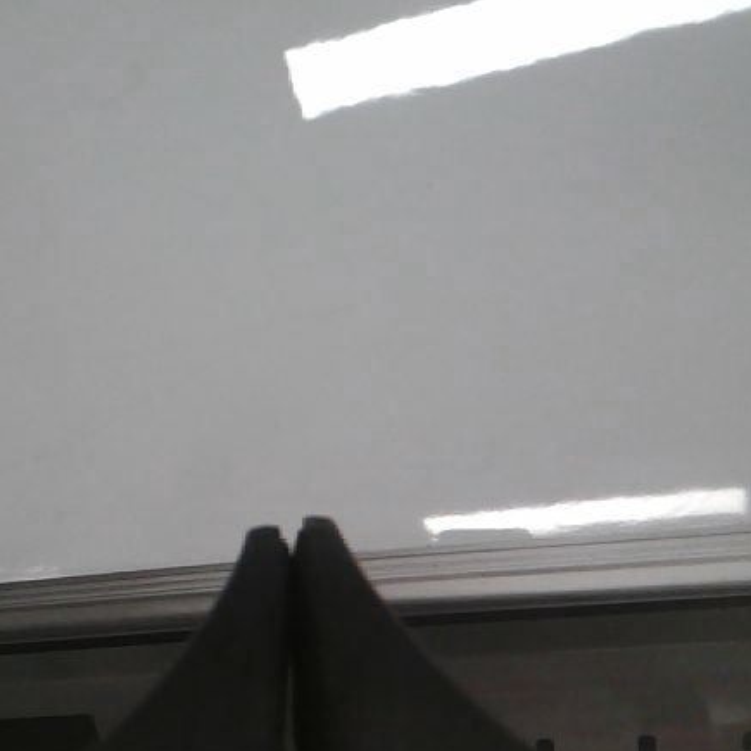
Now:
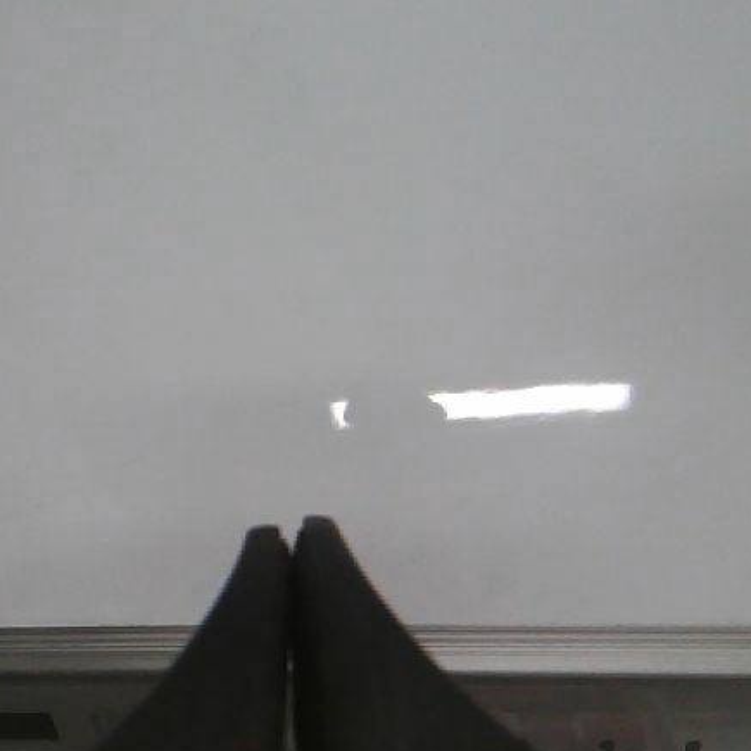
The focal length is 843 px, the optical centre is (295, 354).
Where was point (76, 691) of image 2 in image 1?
[114, 660]
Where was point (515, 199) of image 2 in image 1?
[558, 67]
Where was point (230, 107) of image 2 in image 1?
[255, 23]
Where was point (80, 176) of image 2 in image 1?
[109, 109]
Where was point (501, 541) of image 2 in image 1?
[582, 434]
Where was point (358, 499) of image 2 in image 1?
[412, 403]
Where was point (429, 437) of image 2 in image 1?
[487, 327]
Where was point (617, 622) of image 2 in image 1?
[734, 518]
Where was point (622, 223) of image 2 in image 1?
[679, 75]
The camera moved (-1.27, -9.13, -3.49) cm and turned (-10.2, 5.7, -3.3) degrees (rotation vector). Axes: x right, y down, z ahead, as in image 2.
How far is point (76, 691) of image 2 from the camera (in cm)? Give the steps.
Match in image 1: (114, 660)
Lens distortion: small
Without the rotation = (114, 660) rotated by (10.2, -5.7, 3.3) degrees = (22, 492)
Disparity in y = 492 - 691 = -199 px
Pixels from centre = 492 - 354 = 138 px
Depth = (focal length * move down - pixels from centre * move ahead) / disparity = (843 * (-9.13) - 138 * (-3.49)) / (-199) = (-7696.59 - (-481.62)) / (-199) = -7214.97 / (-199) = 36.3 cm
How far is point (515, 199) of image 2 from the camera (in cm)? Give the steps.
Match in image 1: (558, 67)
Lens distortion: small
Without the rotation = (558, 67) rotated by (10.2, -5.7, 3.3) degrees = (506, -88)
Disparity in y = -88 - 199 = -287 px
Pixels from centre = -88 - 354 = -442 px
Depth = (focal length * move down - pixels from centre * move ahead) / disparity = (843 * (-9.13) - (-442) * (-3.49)) / (-287) = (-7696.59 - 1542.58) / (-287) = -9239.17 / (-287) = 32.2 cm
